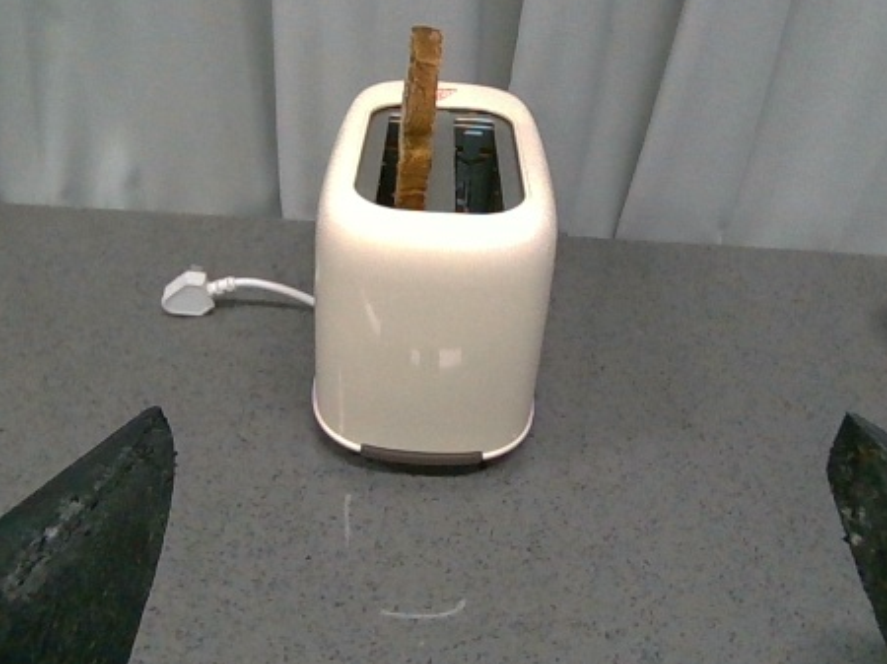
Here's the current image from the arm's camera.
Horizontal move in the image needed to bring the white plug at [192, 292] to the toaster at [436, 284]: right.
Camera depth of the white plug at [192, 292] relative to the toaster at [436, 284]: farther.
